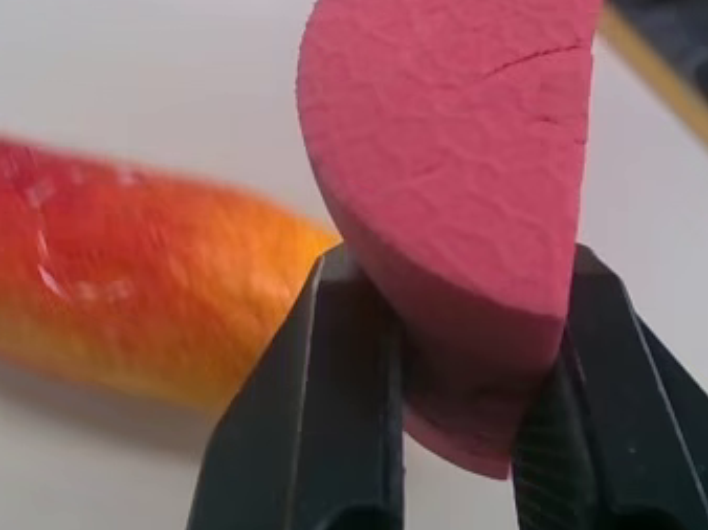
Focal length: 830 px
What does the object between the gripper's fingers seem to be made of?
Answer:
It seems to be made of a soft foam or sponge-like material.
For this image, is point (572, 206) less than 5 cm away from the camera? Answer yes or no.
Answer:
no
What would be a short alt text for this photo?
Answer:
Gripper holding a pink piece near a red-orange object
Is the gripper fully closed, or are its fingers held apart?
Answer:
Its fingers are held apart, with an object between them.
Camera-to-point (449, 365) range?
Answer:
7.2 cm
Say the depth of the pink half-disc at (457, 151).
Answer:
6.6 cm
